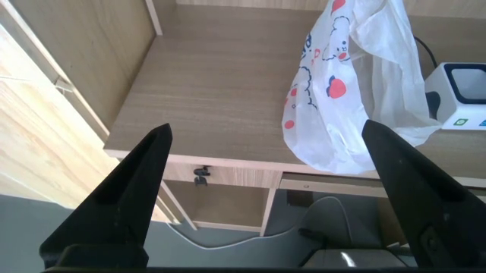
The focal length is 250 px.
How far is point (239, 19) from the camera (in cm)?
66.1
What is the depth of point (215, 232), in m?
1.056
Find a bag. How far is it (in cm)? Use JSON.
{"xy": [342, 83], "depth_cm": 33.6}
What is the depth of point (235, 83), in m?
0.530
